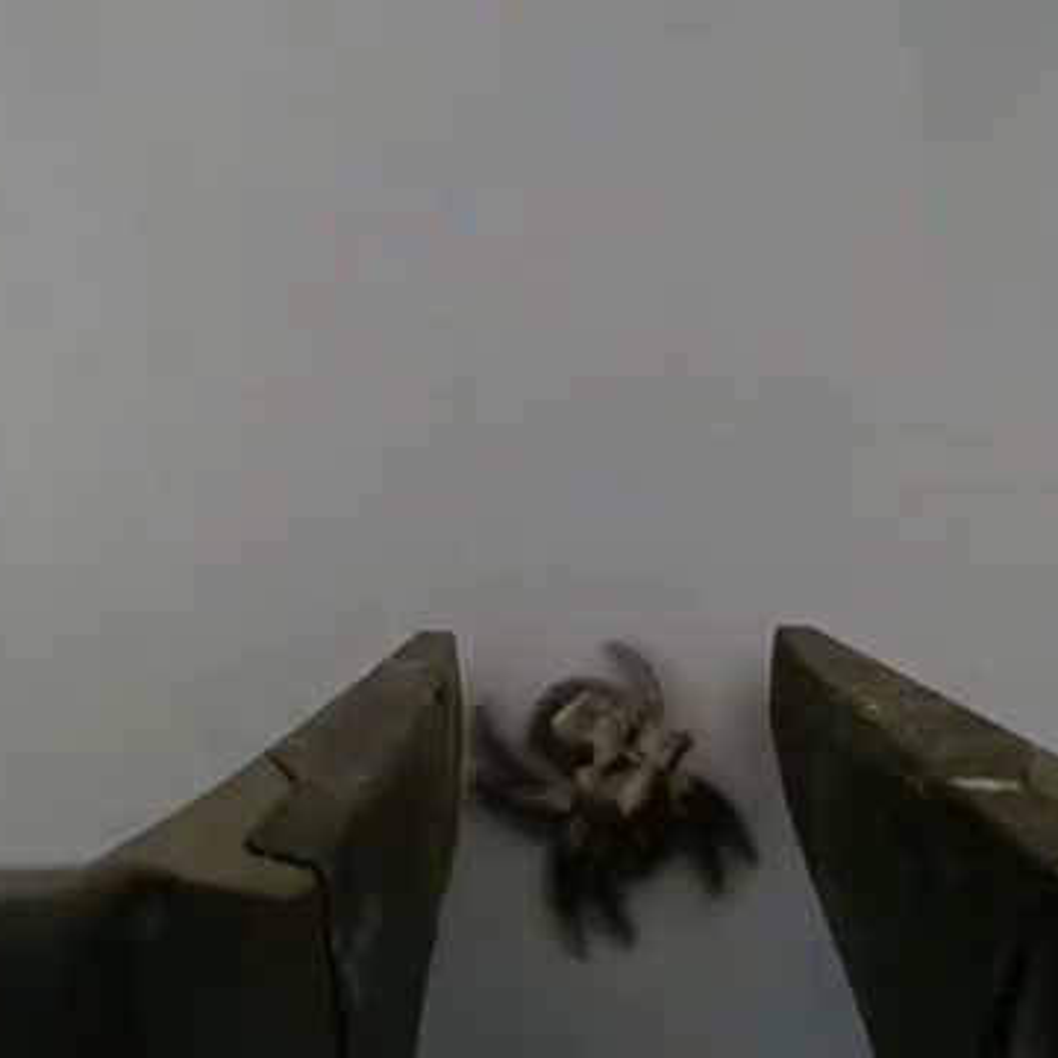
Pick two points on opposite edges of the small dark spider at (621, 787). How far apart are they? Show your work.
Physical size ≈ 2.0 cm
Opposite edges: (534, 839), (691, 747)
Apparent size = √((691 - 534)² + (839 - 747)²) = 182 px
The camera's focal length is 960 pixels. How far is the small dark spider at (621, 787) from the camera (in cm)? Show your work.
Distance = focal length · physical size / apparent size = 960 · 2.0 / 182 = 10.5 cm
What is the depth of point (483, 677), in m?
0.113
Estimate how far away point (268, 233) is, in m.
0.152
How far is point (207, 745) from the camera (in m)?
0.108
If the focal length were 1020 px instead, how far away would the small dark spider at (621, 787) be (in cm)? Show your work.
Distance = focal length · physical size / apparent size = 1020 · 2.0 / 182 = 11.2 cm
